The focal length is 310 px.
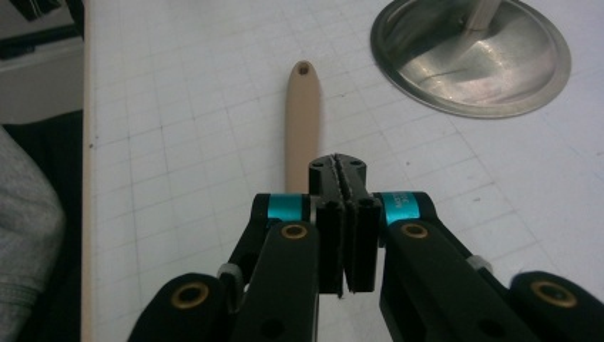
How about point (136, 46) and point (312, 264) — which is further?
point (136, 46)

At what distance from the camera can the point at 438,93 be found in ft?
0.70

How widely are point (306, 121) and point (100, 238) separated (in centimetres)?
14.4

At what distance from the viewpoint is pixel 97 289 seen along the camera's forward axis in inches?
6.66

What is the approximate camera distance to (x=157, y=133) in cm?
21.2

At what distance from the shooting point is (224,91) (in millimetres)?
226

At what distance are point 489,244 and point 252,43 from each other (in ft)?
0.72

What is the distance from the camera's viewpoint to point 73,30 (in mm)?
1219

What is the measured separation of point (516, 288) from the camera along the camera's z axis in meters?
0.05

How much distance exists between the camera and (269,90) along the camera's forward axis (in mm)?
225

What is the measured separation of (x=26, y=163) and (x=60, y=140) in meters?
0.05

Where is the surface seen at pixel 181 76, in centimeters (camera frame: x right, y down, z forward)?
(-9.2, -7.3, 23.7)

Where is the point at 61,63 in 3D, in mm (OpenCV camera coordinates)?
(-916, -414, 1175)

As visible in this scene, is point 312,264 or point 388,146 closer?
point 312,264

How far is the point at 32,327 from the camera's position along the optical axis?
224 millimetres

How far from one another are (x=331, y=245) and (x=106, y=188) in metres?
0.18

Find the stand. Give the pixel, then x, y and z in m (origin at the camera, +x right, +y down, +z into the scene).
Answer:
(472, 71), at (0.122, -0.071, 0.220)

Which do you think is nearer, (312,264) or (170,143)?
(312,264)
